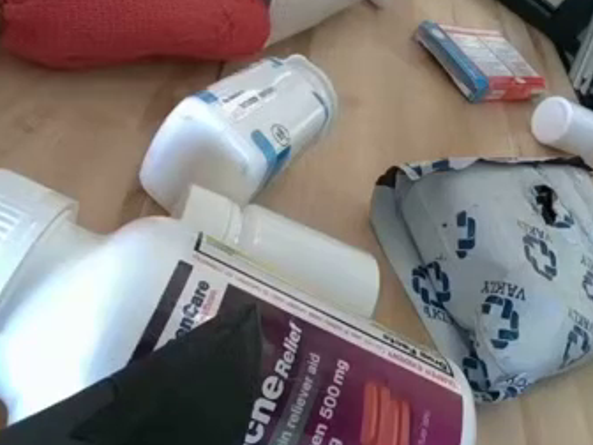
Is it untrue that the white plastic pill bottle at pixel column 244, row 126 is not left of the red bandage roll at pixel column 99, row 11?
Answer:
No.
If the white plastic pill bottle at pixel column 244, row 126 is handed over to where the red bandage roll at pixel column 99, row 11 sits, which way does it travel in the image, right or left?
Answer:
Left.
